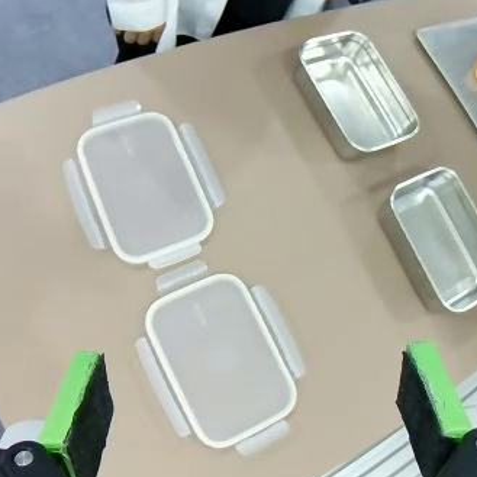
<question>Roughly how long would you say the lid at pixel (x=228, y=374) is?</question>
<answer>19.1 cm.</answer>
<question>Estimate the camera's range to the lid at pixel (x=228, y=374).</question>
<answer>59.0 cm.</answer>
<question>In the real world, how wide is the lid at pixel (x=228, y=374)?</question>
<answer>13.2 cm.</answer>
